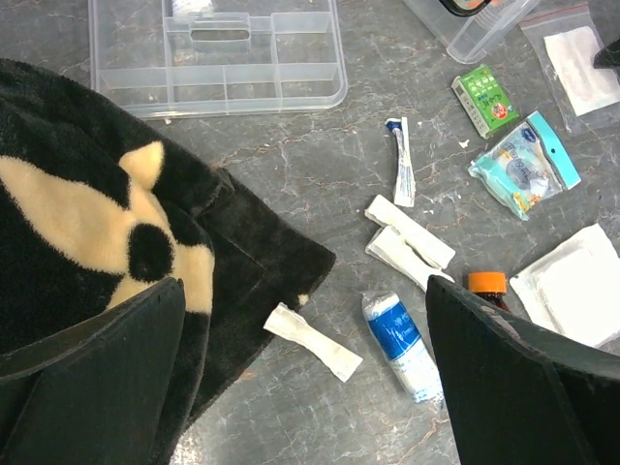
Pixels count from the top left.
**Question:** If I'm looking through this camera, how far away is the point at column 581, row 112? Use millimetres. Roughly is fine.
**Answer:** 417

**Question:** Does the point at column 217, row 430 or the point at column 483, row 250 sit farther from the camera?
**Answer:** point at column 483, row 250

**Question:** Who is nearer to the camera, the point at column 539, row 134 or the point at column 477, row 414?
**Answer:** point at column 477, row 414

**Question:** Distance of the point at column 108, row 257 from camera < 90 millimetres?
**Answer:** no

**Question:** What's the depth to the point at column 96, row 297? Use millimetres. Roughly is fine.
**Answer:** 177

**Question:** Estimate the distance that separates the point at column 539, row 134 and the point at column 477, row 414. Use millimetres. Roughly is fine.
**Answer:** 357

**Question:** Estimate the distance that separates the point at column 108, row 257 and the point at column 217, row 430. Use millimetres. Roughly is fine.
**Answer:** 186

